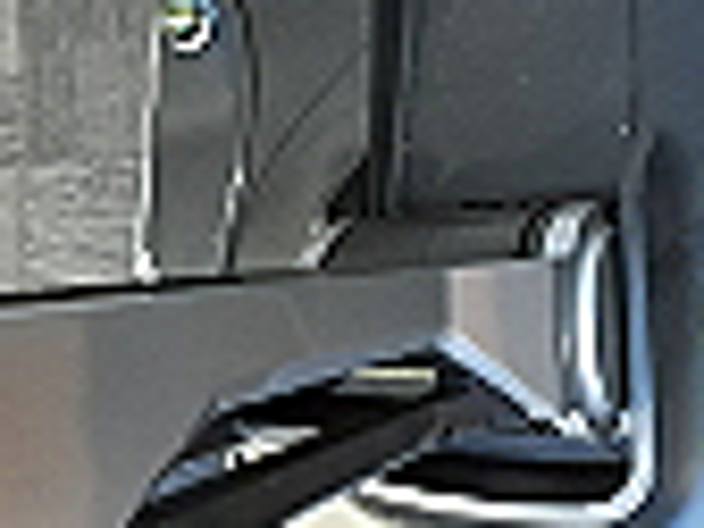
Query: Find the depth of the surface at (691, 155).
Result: The surface at (691, 155) sits about 39.5 cm away.
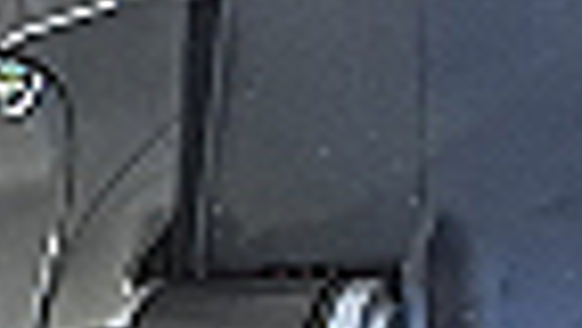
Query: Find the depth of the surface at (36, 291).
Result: The surface at (36, 291) sits about 59.7 cm away.
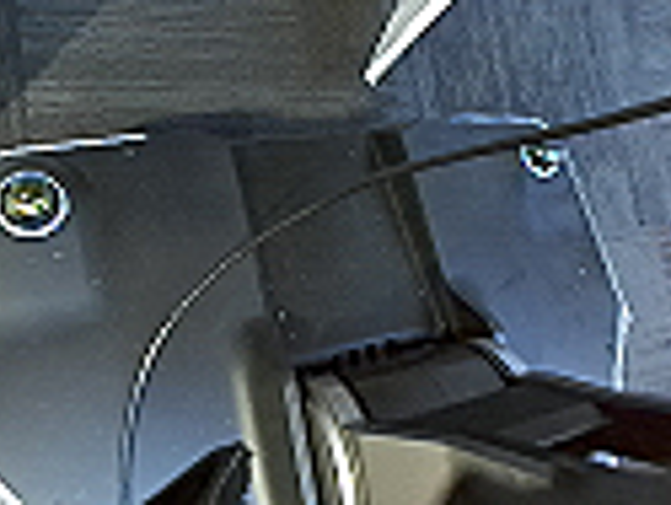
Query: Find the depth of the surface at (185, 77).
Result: The surface at (185, 77) sits about 72.1 cm away.
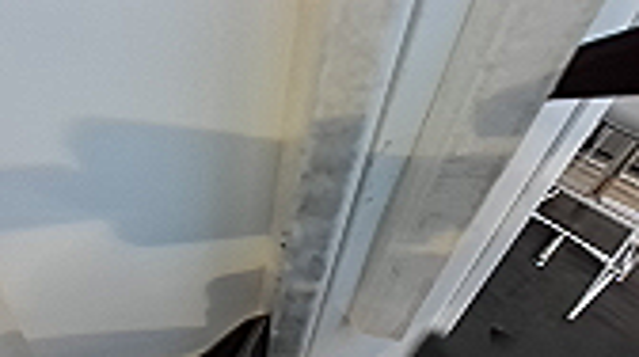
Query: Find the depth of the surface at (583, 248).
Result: The surface at (583, 248) sits about 181.1 cm away.
